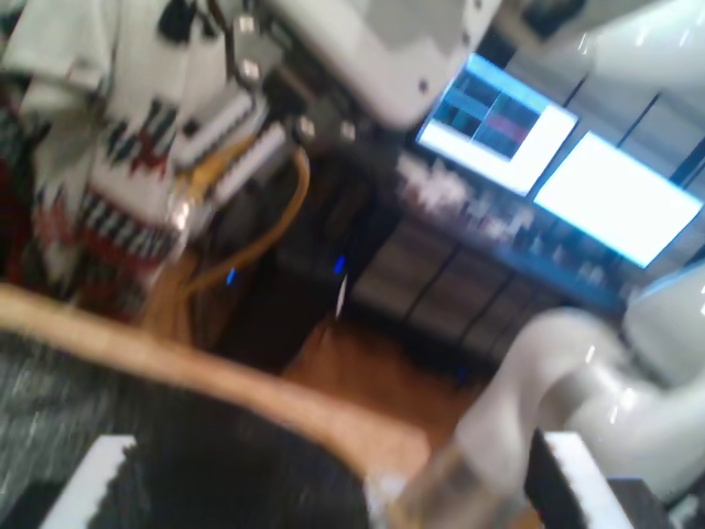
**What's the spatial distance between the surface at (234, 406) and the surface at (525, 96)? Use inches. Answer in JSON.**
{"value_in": 76.7}

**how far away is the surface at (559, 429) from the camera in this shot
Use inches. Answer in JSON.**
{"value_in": 21.0}

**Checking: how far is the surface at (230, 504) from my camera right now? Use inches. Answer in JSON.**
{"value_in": 22.4}

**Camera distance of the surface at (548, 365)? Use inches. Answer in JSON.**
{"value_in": 22.2}

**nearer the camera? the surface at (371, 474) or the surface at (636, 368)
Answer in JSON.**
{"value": "surface at (636, 368)"}

